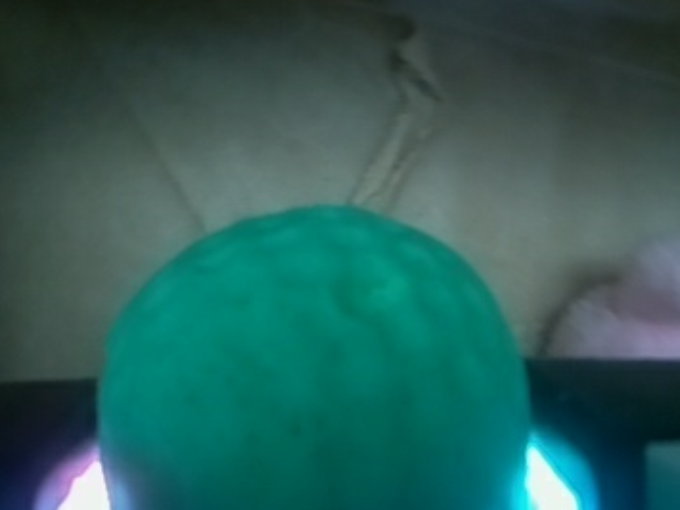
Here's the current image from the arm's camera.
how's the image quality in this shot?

dim and blurry

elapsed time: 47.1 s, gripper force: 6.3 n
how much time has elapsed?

47.1 s

Estimate the camera's range to pixel (226, 129). Roughly is fine. Reply in plain English.

The camera is 5 inches from pixel (226, 129).

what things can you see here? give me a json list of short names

["green round object", "tan surface", "fuzzy pinkish object", "bright lights"]

Of the two, the point near (673, 298) and pixel (370, 54), which one is farther back? Reply in plain English.

Looks like pixel (370, 54).

What depth would a depth sensor at the camera report for pixel (600, 154)? Roughly is fine. Reply in plain English.

It's roughly 6 inches from the lens.

How much distance separates the camera from pixel (395, 146)? Roughly is fine. Reply in plain English.

Close to 5 inches.

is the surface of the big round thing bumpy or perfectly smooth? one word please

bumpy

